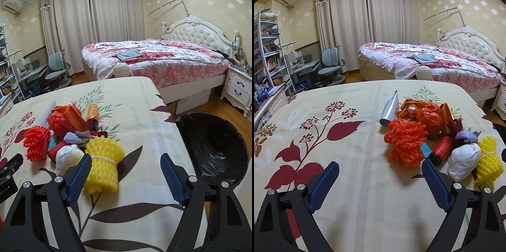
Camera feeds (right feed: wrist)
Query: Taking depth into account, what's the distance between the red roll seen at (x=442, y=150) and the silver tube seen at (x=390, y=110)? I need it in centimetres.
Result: about 11.9 cm
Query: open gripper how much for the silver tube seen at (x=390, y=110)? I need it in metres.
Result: about 0.025 m
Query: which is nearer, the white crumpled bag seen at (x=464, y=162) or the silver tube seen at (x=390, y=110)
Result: the white crumpled bag
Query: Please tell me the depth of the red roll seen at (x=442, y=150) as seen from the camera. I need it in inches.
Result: about 6.0 in
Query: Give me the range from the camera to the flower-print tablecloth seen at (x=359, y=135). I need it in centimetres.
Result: about 21.9 cm
